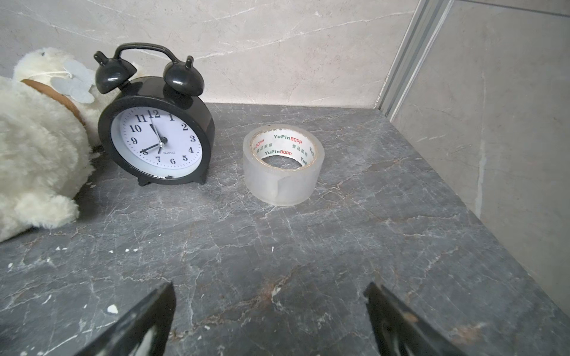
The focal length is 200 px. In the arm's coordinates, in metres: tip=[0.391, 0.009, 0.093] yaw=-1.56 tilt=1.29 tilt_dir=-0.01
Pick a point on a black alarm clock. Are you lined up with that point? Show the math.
Black alarm clock: at (157, 139)
Where the gripper would land if lowered straight down: (266, 336)
Error right in the picture ≈ -0.124 m
Error up in the picture ≈ 0.144 m
Picture right, in the arm's axes = (cos(yaw), sin(yaw)) = (cos(-1.56), sin(-1.56)) = (0.011, -1.000)
Picture up, in the arm's axes = (-sin(yaw), cos(yaw)) = (1.000, 0.011)
Move = error right × picture right + error up × picture up = -0.124 × (0.011, -1.000) + 0.144 × (1.000, 0.011) = (0.143, 0.126) m
Goal = tip + move = (0.391, 0.009) + (0.143, 0.126) = (0.534, 0.135) m
Length of the move = √(0.143² + 0.126²) = 0.191 m
Lined up (within 0.02 m)? 0.191 ≥ 0.02, so no
